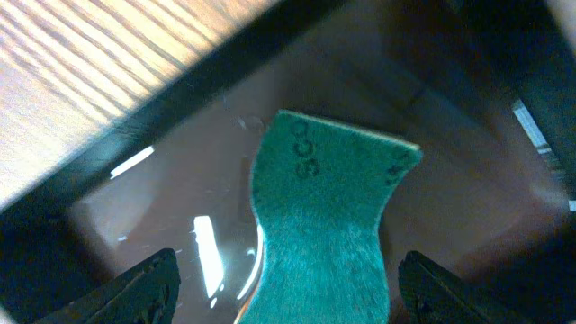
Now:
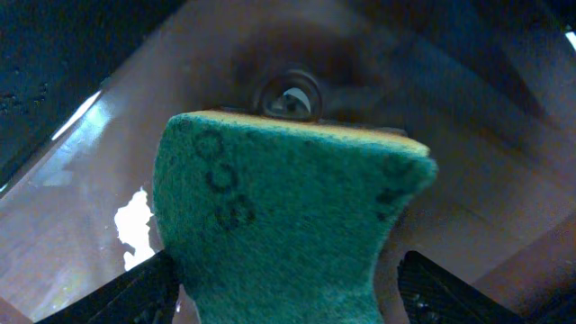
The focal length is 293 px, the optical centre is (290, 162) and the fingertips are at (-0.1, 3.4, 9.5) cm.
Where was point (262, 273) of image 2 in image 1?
[317, 207]
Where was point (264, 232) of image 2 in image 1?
[322, 182]
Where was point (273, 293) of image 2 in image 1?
[321, 221]
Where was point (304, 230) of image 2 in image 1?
[345, 184]
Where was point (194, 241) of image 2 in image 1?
[276, 186]
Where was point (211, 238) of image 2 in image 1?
[290, 183]
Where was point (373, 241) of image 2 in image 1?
[382, 197]
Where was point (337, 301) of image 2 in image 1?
[356, 234]
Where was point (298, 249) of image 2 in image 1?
[340, 195]
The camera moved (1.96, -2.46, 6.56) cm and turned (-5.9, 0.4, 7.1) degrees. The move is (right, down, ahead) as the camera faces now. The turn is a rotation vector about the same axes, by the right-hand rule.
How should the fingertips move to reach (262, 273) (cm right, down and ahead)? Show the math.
Match in image 1: (317, 207)
Lens distortion: small
Corrected for the turn = (317, 207) rotated by (5.9, -0.4, -7.1) degrees = (318, 173)
Disparity in y = 173 - 273 = -100 px
Pixels from centre = 173 - 162 = 11 px
Depth = (focal length * move down - pixels from centre * move ahead) / disparity = (293 * (-2.46) - 11 * 6.56) / (-100) = (-720.78 - 72.16) / (-100) = -792.94 / (-100) = 7.9 cm
Right of the camera = (x - centre x) * depth / focal length = (262 - 290) * 7.9 / 293 = -0.8 cm
Down from the camera = (y - centre y) * depth / focal length = (273 - 162) * 7.9 / 293 = 3.0 cm
From the fingertips = (right, down, depth) - fingertips = (-0.8, 3.0, 7.9) - (-0.1, 3.4, 9.5) = (-0.7, -0.4, -1.6) cm
Between the fingers? maybe
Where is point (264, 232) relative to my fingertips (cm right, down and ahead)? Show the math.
Match in image 1: (322, 182)
Lens distortion: small
Corrected for the turn = (322, 182) rotated by (5.9, -0.4, -7.1) degrees = (320, 148)
Disparity in y = 148 - 232 = -84 px
Pixels from centre = 148 - 162 = -14 px
Depth = (focal length * move down - pixels from centre * move ahead) / disparity = (293 * (-2.46) - (-14) * 6.56) / (-84) = (-720.78 - (-91.84)) / (-84) = -628.94 / (-84) = 7.5 cm
Right of the camera = (x - centre x) * depth / focal length = (264 - 290) * 7.5 / 293 = -0.7 cm
Down from the camera = (y - centre y) * depth / focal length = (232 - 162) * 7.5 / 293 = 1.8 cm
From the fingertips = (right, down, depth) - fingertips = (-0.7, 1.8, 7.5) - (-0.1, 3.4, 9.5) = (-0.6, -1.6, -2.0) cm
Between the fingers? no
